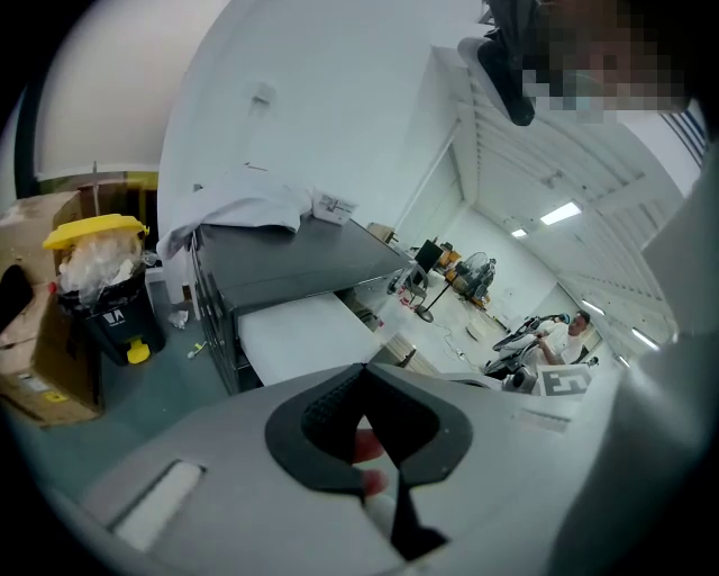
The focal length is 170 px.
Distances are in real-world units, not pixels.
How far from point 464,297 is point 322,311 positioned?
5285 millimetres

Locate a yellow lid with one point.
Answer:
[92, 227]

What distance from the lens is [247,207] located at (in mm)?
258

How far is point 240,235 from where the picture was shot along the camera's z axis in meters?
0.255

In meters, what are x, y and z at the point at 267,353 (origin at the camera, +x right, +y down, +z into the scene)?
(-0.106, 0.081, 0.173)

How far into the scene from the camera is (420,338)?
230.0cm

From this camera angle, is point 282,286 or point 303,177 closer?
point 282,286

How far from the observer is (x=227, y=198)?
0.233 metres

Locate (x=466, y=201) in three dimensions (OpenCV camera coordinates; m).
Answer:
(3.387, -2.607, 4.590)

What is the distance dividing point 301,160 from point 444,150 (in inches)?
72.45

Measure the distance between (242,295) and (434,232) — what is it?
4877 mm

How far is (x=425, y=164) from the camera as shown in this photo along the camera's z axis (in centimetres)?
166.3

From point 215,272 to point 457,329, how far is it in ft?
11.891

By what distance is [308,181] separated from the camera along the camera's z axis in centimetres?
94.6

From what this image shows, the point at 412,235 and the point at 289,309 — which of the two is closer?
the point at 289,309

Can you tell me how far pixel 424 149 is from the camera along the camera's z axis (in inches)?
56.84

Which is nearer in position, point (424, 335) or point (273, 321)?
point (273, 321)

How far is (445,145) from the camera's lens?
1602 millimetres
